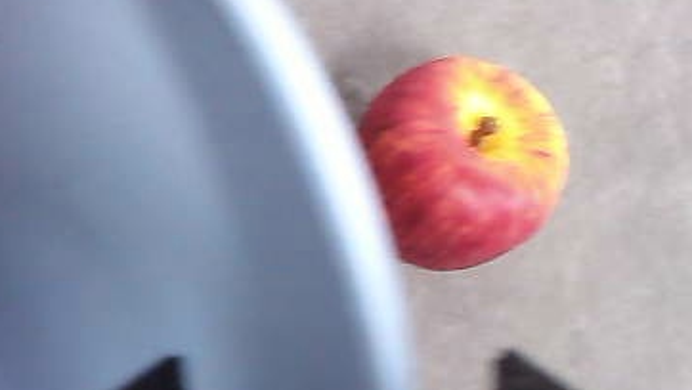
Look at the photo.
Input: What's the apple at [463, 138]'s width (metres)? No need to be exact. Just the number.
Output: 0.07
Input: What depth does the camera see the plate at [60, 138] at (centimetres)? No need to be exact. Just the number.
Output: 18
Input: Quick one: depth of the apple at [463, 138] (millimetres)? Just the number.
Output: 284
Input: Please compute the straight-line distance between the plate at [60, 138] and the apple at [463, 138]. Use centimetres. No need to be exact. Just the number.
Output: 14
